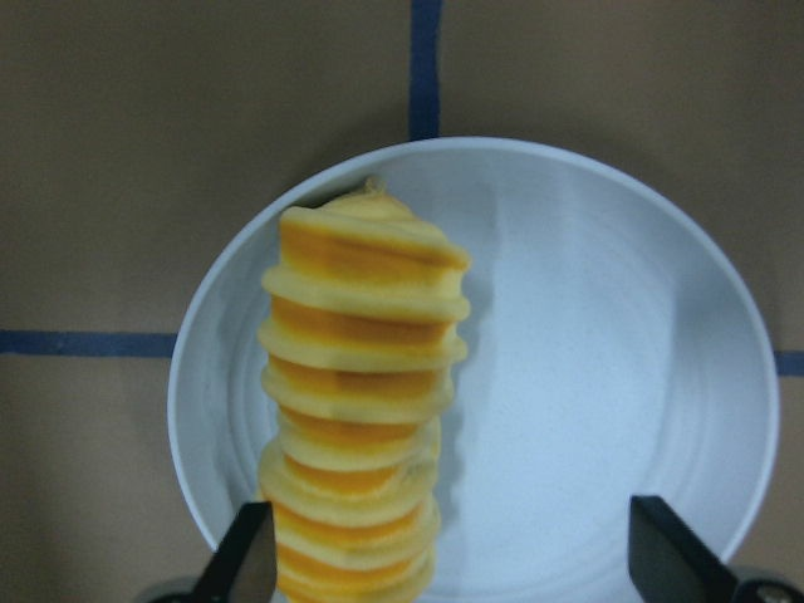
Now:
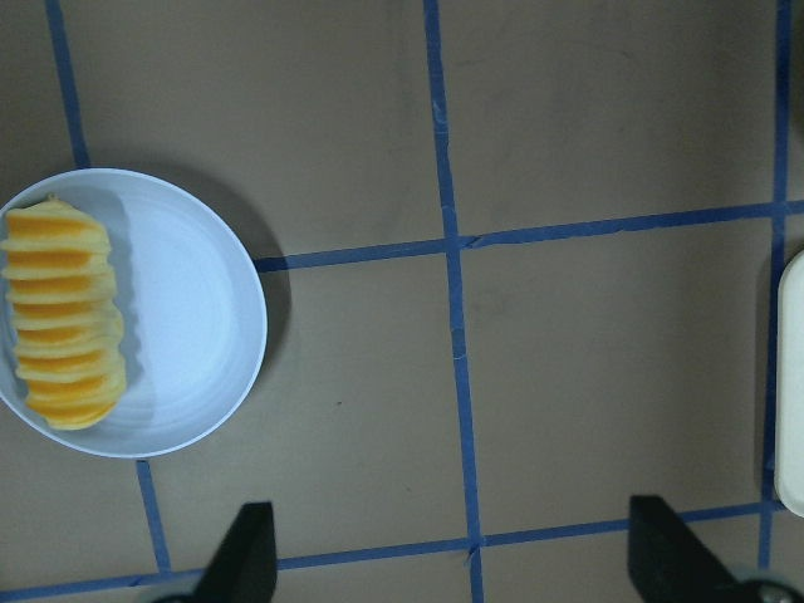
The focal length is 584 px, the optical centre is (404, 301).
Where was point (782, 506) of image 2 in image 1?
out of view
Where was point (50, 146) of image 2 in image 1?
[363, 73]
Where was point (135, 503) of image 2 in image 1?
out of view
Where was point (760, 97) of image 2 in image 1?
out of view
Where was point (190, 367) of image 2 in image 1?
[545, 521]
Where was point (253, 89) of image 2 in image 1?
out of view
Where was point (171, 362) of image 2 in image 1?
[512, 508]
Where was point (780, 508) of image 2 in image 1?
out of view
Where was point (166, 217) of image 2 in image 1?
[575, 247]
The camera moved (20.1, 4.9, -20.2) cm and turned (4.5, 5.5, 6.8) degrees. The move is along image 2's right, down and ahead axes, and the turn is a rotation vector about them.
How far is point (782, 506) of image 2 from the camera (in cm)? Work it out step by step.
In image 1: out of view, so can't triangulate
Depth ≈ 47.2 cm
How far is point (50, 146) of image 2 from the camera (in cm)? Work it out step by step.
In image 1: (363, 73)
Lens distortion: small
Without the rotation = (363, 73) rotated by (-4.5, -5.5, -6.8) degrees = (284, 131)
Shift in x = 284 − 50 = 234 px
Pixels from centre = 284 − 404 = -120 px
Depth = (focal length × move right − pixels from centre × move ahead) ÷ shift = (584 × 20.1 − (-120) × (-20.2)) ÷ 234 = (11738.4 − 2424) ÷ 234 = 9314.4 ÷ 234 = 39.8 cm
